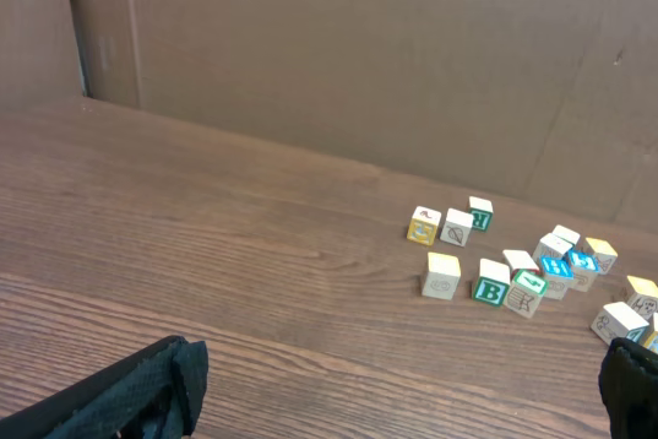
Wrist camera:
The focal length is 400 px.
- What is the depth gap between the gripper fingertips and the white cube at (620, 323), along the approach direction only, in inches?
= 8.3
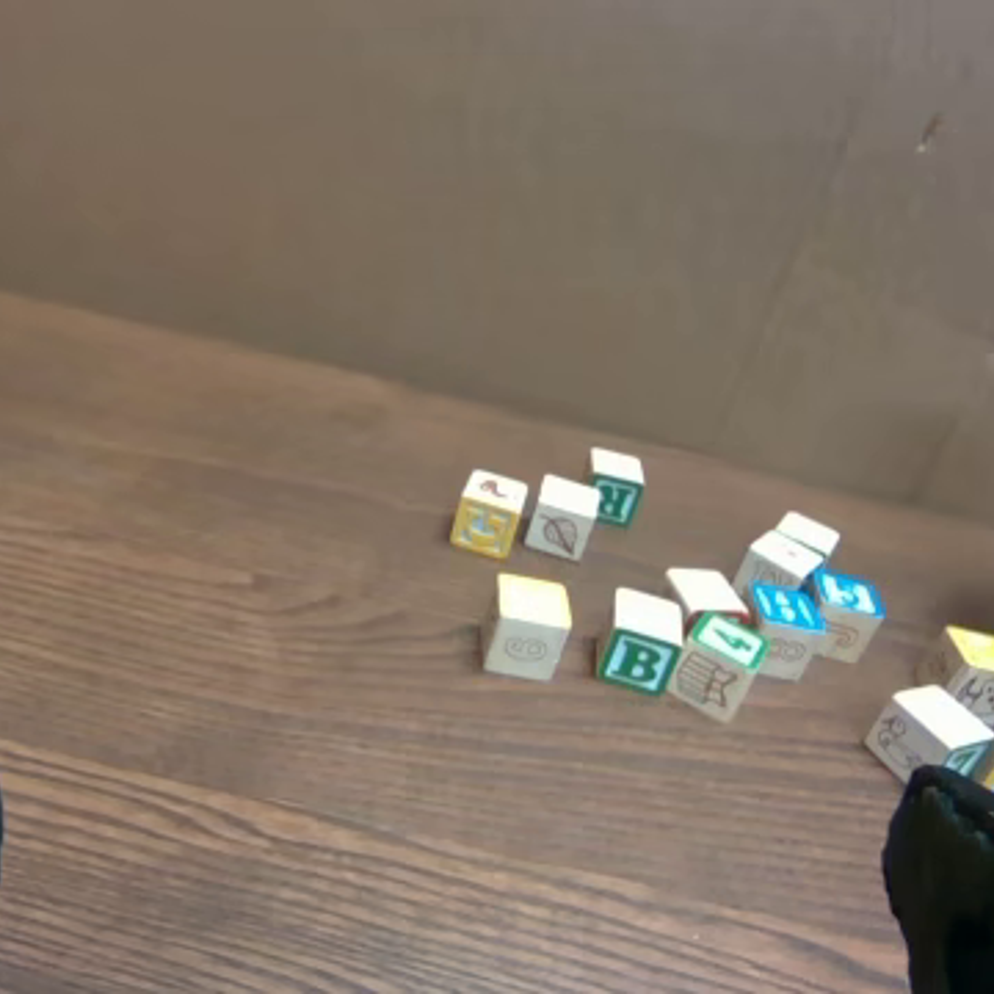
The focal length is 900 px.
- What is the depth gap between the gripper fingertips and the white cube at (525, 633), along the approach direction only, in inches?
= 9.4
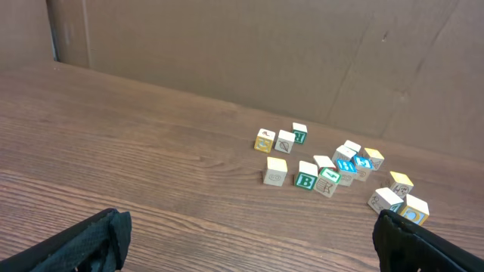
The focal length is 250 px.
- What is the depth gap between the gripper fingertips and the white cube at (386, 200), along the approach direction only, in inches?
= 8.3
